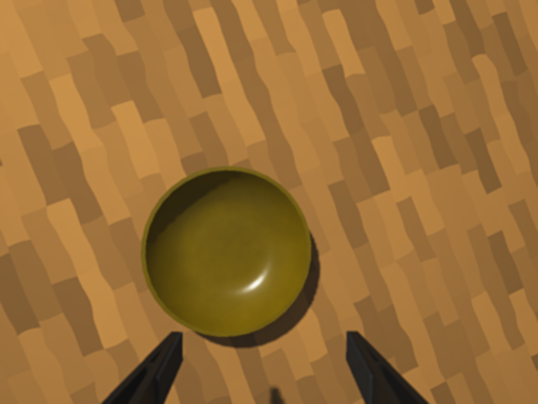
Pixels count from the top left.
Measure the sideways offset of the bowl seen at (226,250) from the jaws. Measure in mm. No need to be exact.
left: 30 mm
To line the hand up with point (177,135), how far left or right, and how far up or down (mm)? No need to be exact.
left: 69 mm / up: 106 mm
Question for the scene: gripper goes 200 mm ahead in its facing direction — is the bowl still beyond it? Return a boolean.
false
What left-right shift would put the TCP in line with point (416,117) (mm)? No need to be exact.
right: 135 mm
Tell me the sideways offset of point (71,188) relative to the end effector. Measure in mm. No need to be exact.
left: 145 mm
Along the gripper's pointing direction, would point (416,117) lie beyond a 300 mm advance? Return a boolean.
false
